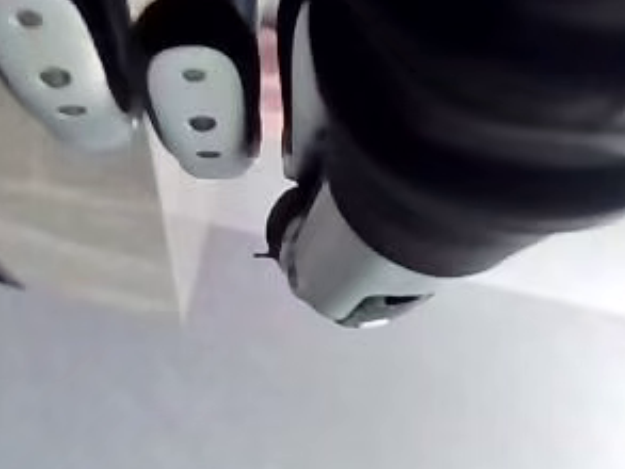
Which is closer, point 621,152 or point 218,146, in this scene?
point 621,152

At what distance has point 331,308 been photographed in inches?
5.45

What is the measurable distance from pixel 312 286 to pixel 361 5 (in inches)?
3.15

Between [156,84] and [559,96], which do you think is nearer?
[559,96]

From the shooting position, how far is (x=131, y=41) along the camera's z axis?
0.103m

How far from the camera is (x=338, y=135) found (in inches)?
2.95

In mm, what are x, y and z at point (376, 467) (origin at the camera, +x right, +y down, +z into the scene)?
(142, 509, 1449)

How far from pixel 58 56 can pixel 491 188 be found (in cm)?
7.0

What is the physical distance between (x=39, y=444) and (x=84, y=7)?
156.7 cm

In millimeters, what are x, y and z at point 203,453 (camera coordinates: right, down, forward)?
(-237, 481, 1455)

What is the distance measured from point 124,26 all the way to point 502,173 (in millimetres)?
68

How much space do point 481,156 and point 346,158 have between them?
0.054ft

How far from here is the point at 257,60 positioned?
0.100m

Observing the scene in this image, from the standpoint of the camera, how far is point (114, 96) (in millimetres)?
109

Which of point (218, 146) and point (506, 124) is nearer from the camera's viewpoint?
point (506, 124)

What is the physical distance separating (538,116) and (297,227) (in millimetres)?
68

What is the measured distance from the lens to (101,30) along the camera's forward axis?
0.317 feet

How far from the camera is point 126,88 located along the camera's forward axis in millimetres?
111

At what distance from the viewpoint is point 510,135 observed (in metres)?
0.062

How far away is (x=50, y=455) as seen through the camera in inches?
57.29

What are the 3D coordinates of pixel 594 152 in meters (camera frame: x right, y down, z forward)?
(0.028, -0.008, 0.064)
